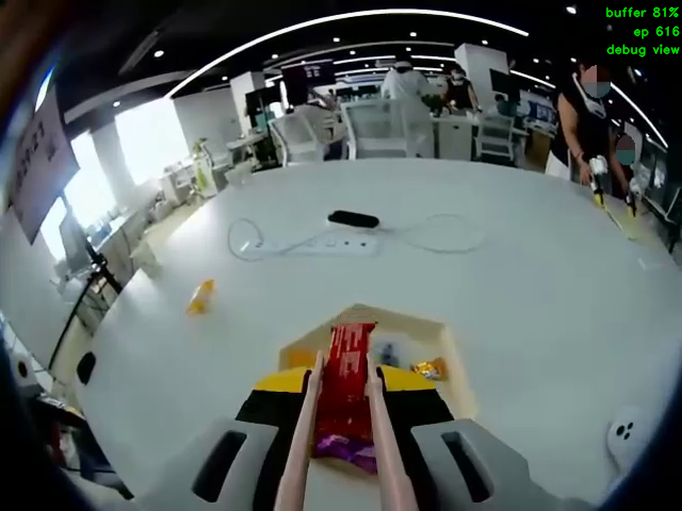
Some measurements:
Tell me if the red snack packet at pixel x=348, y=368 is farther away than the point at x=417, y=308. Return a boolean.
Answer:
False
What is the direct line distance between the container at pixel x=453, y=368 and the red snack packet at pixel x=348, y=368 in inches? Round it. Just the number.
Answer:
6
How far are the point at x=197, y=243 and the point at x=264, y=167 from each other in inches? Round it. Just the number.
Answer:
136
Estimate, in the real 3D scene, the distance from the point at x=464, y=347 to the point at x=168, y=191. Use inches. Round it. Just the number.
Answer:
190
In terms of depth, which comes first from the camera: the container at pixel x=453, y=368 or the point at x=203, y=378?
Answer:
container at pixel x=453, y=368
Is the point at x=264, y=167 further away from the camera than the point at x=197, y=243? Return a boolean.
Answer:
True
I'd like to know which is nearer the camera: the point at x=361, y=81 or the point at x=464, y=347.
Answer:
point at x=464, y=347
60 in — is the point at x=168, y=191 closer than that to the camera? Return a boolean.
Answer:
False
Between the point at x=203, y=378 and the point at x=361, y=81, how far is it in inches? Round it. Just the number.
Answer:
265
